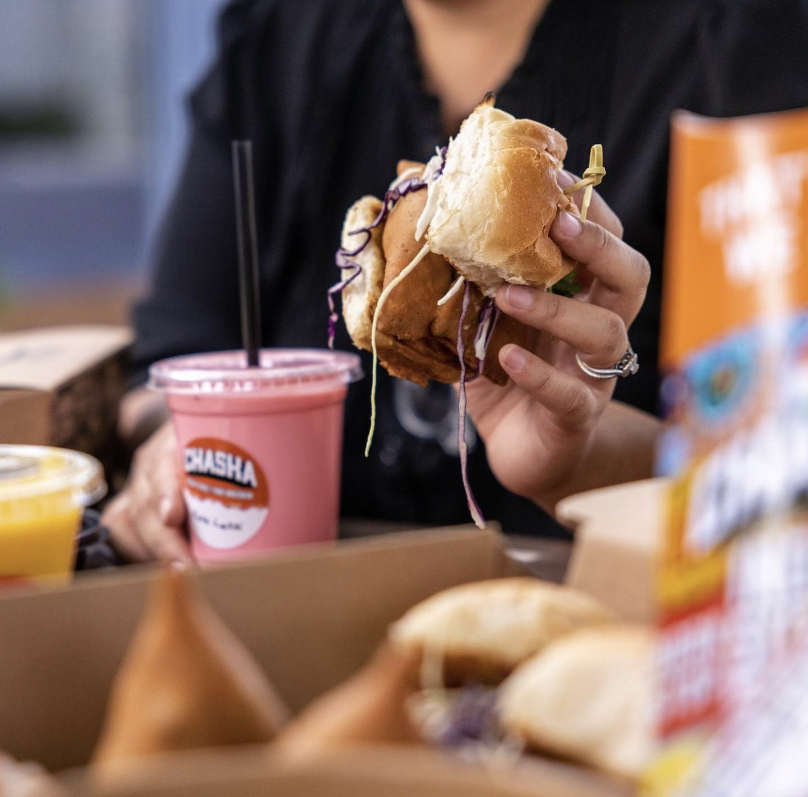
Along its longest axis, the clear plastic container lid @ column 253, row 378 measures 106mm.
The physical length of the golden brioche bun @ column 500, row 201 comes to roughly 82mm.
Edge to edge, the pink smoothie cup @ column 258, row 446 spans 99mm.
